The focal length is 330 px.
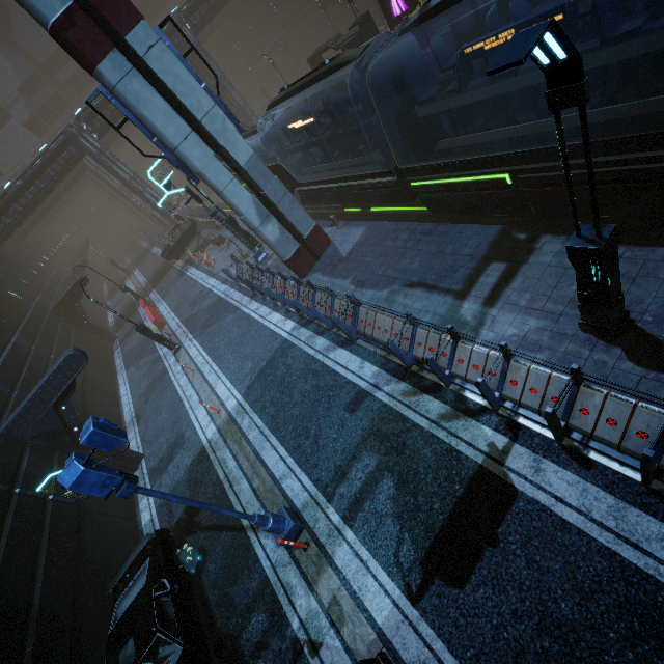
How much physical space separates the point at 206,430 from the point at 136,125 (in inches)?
416

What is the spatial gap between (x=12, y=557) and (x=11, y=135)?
73.1m

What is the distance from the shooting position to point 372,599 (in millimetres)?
6414

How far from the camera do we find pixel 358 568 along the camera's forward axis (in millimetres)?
6875

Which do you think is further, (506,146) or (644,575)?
(506,146)

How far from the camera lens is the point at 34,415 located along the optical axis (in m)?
11.9

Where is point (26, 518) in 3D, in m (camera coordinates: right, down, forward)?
(-8.65, 5.27, 9.40)

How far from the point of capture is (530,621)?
16.4 feet

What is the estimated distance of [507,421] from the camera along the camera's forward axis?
668 cm

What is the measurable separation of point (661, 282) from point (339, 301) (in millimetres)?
7639

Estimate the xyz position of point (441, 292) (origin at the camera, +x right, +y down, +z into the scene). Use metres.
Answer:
(3.15, -1.15, 9.55)

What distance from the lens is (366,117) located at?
33.4ft

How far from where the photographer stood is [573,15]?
5.70 m

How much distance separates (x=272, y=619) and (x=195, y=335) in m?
14.4

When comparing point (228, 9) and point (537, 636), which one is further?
point (228, 9)

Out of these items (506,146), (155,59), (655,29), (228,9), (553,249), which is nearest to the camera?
(655,29)

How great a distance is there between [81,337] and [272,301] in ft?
61.8

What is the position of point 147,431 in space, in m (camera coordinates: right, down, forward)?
(-8.81, 4.74, 15.88)

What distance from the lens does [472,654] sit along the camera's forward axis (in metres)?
5.19

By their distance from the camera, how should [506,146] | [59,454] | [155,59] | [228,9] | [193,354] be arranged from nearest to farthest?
1. [506,146]
2. [155,59]
3. [59,454]
4. [193,354]
5. [228,9]

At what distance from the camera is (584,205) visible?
25.7 feet

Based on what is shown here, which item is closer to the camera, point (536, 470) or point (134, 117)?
point (536, 470)

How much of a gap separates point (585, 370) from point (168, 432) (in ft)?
49.5
